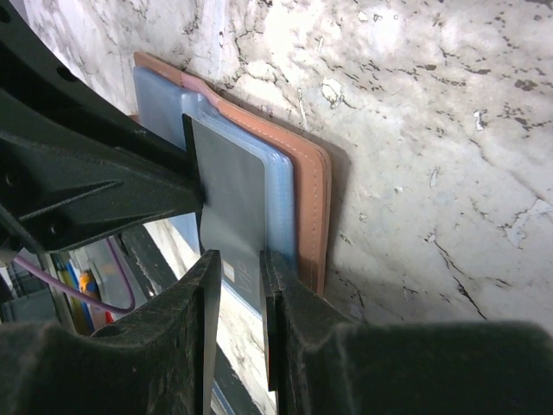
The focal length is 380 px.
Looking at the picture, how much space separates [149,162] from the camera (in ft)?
0.52

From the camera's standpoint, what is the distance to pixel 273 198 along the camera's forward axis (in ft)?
0.43

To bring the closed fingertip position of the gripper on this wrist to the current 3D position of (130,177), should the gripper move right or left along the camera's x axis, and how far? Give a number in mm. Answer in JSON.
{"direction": "left", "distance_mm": 47}

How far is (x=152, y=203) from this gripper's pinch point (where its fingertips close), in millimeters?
48

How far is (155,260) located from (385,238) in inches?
11.26

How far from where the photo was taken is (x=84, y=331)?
2.04 meters

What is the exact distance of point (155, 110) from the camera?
0.19 m

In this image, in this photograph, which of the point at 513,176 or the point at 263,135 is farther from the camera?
the point at 263,135

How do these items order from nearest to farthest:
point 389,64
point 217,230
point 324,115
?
point 389,64
point 324,115
point 217,230

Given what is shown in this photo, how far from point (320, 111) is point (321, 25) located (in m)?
0.02

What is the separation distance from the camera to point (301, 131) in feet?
0.41

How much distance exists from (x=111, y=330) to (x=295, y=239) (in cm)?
7.5

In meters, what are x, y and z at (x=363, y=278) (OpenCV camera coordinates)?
(0.028, 0.023, 0.122)

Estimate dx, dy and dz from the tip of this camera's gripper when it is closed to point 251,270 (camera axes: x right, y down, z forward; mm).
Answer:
(3, 8, 16)

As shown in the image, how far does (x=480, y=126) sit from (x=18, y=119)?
0.498ft

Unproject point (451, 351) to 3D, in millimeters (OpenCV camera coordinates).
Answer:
(15, 12, 33)

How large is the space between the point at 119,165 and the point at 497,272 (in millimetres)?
133

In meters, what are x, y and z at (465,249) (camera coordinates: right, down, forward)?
(0.045, 0.010, 0.090)

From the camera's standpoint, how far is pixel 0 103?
134mm

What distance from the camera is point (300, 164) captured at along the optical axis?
11.9cm

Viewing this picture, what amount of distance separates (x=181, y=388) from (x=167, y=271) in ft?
0.90

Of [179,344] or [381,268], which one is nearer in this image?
[179,344]

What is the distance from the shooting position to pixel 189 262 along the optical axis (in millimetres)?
265

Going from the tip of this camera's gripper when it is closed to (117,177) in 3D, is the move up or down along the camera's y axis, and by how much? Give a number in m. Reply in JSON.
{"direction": "up", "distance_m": 0.032}

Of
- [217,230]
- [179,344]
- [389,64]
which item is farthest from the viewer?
[217,230]

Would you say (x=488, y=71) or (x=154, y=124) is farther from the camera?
(x=154, y=124)

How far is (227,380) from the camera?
281mm
